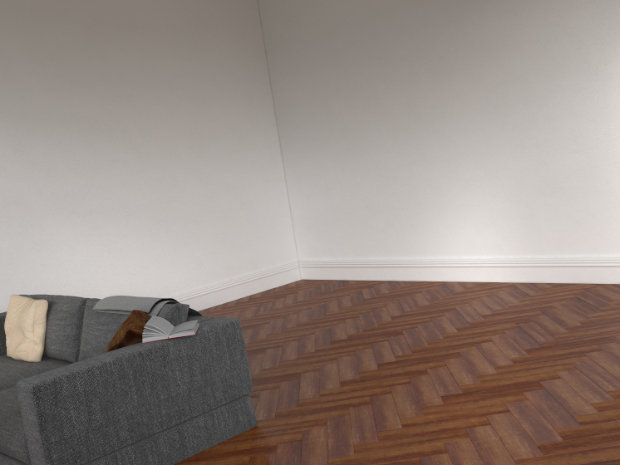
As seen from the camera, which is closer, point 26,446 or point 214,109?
point 26,446

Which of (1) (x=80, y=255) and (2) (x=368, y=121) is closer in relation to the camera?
(1) (x=80, y=255)

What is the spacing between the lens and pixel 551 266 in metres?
6.82

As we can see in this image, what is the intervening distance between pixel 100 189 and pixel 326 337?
9.70 ft

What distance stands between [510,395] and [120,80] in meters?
5.35

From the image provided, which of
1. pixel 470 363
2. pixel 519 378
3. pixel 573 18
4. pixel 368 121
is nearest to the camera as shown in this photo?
pixel 519 378

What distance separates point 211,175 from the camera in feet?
27.7

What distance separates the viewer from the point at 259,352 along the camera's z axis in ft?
19.5

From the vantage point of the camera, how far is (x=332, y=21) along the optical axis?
824 cm

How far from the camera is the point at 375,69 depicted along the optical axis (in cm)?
792

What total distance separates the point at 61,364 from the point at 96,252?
2.62m

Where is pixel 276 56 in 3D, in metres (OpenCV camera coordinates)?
(-0.41, -2.13, 8.97)

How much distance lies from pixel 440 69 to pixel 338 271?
273cm

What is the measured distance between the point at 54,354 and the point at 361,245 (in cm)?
422

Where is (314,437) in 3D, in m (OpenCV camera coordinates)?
(0.02, 1.10, 3.93)

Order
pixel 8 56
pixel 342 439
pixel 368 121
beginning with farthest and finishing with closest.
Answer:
pixel 368 121 → pixel 8 56 → pixel 342 439

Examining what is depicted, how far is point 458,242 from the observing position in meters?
7.55

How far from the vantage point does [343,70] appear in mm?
8243

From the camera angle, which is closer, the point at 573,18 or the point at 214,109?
the point at 573,18

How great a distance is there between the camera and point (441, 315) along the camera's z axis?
6.26 metres

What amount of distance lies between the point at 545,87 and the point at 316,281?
369cm

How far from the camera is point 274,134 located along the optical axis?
914cm

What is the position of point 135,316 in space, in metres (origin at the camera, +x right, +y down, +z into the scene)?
(-0.99, 0.48, 4.21)
